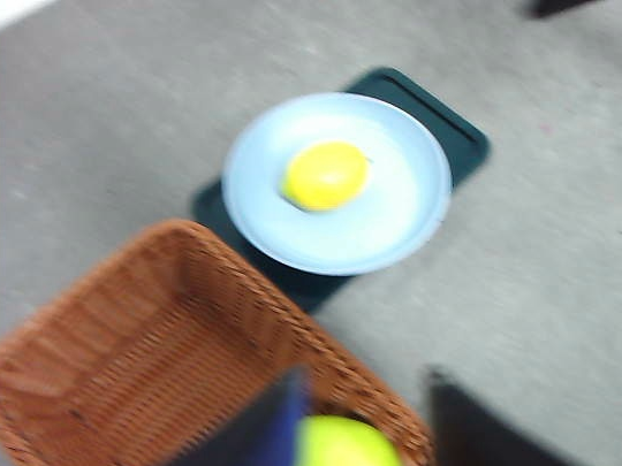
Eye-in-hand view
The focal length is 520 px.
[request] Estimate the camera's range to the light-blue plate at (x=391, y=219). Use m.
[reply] 0.481m
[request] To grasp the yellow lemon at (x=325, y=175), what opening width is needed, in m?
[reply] 0.075m
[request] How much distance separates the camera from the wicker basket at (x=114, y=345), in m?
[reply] 0.420m
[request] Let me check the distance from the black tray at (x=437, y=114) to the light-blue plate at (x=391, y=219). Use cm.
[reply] 13.9cm
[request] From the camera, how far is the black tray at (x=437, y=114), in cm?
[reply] 54.1cm
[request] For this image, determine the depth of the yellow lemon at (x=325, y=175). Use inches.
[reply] 17.6in
